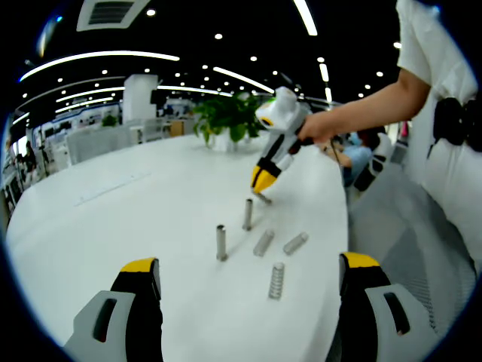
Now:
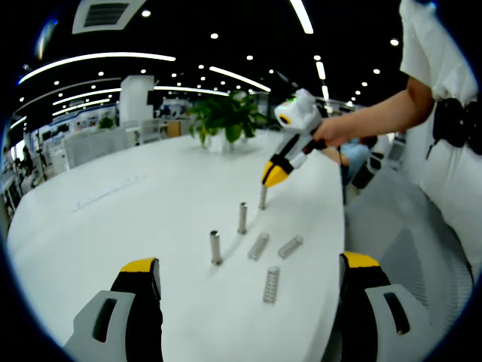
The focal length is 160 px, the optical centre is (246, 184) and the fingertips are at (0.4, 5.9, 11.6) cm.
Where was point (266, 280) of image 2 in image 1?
[271, 276]
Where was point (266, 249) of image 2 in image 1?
[272, 245]
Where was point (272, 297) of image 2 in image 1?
[278, 293]
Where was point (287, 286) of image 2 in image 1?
[292, 283]
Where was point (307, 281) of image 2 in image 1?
[312, 278]
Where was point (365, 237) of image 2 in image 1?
[368, 238]
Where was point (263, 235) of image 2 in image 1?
[269, 232]
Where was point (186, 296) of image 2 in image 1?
[190, 291]
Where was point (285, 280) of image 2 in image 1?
[290, 276]
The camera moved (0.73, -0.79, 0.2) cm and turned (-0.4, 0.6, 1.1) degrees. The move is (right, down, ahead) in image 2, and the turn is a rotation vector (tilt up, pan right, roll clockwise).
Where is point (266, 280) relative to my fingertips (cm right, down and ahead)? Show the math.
Match in image 1: (271, 276)
Lens distortion: too large to triangulate
Depth ≈ 18.7 cm
Right of the camera ≈ 2.7 cm
Down from the camera ≈ 12.9 cm
From the fingertips = (right, down, depth) − fingertips = (2.7, 12.9, 18.7) − (0.4, 5.9, 11.6) = (2.3, 7.0, 7.1) cm
Between the fingers? no
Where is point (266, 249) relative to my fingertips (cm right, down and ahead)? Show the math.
Match in image 1: (272, 245)
Lens distortion: small
Corrected for the turn = (272, 245) rotated by (0.4, -0.6, -1.1) degrees = (271, 243)
Shift in y = 243 − 249 = -6 px, too small to triangulate
Depth ≈ 24.2 cm
Right of the camera ≈ 3.3 cm
Down from the camera ≈ 10.5 cm
From the fingertips = (right, down, depth) − fingertips = (3.3, 10.5, 24.2) − (0.4, 5.9, 11.6) = (2.9, 4.6, 12.6) cm
Between the fingers? no
